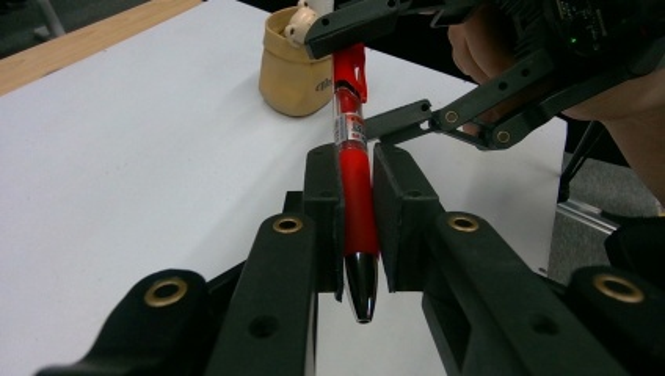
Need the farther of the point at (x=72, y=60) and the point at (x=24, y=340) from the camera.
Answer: point at (x=72, y=60)
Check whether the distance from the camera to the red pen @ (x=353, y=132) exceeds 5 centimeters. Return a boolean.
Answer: True
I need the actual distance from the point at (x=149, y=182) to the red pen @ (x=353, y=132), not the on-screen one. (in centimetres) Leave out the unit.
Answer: 23
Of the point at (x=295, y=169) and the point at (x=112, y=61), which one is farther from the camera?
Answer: point at (x=112, y=61)
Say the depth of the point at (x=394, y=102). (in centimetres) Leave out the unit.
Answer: 37
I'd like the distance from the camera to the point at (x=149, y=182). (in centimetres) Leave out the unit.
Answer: 28
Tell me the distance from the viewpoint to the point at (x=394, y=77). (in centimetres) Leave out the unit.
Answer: 41
